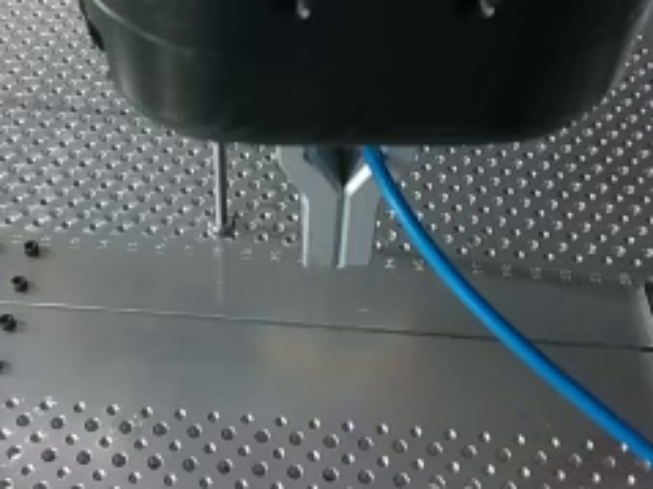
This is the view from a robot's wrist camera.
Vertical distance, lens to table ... 0.456 metres.
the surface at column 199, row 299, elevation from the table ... 0.000 metres.
